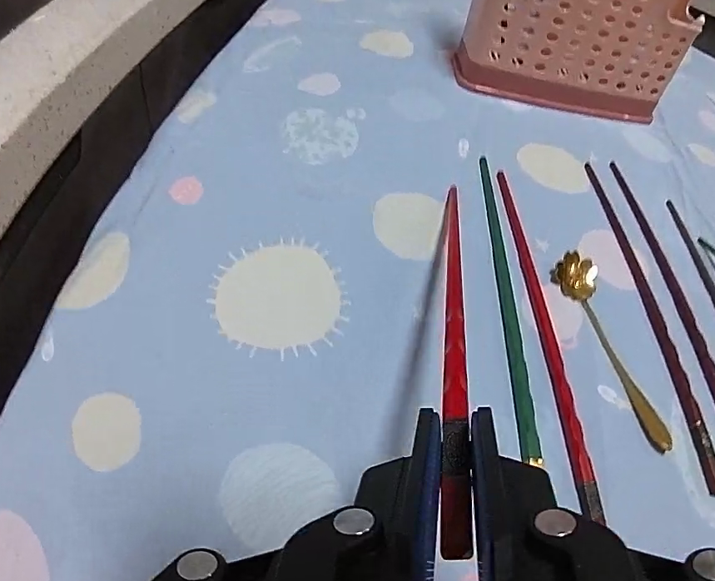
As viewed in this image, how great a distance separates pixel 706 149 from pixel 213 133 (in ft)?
1.351

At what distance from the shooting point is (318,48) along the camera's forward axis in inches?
15.10

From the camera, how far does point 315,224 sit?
0.273 m

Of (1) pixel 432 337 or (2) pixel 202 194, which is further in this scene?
(2) pixel 202 194

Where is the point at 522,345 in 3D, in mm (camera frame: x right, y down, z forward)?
(79, 27, 238)

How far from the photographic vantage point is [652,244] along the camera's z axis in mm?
286

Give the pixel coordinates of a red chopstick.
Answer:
[454,315]

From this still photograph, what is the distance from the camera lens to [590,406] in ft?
0.719

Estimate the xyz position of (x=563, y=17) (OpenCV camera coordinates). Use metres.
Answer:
(0.140, -0.200, 0.311)

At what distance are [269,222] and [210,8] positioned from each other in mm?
295

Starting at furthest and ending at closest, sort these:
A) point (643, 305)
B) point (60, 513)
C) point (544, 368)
point (643, 305), point (544, 368), point (60, 513)

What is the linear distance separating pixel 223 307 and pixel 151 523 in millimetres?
105

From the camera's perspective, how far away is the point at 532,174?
0.317 m

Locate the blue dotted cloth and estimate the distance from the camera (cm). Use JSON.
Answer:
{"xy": [255, 164], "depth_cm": 29.6}

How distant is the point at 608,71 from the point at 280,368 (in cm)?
33.4

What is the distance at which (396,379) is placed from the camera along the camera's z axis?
223 millimetres

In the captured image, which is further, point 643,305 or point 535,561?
point 643,305

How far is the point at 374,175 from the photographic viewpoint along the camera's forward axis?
30.0 cm

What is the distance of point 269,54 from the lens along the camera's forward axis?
373 mm
